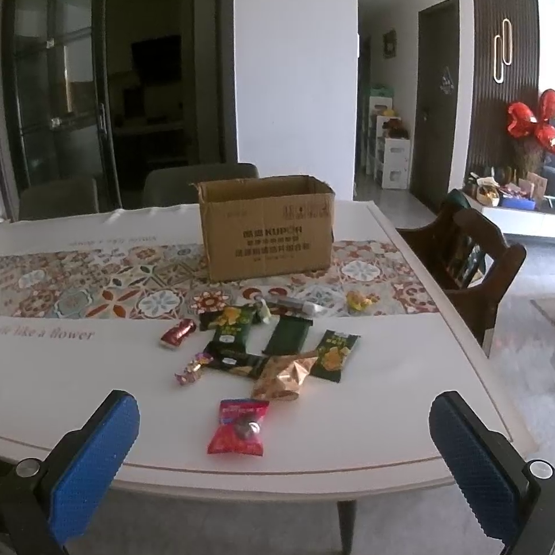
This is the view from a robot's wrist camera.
### Where would the snacks be in the camera's coordinate system (x forward, y left, z up)? Give x, y, z in inches.
[18.6, 0.6, -3.1]

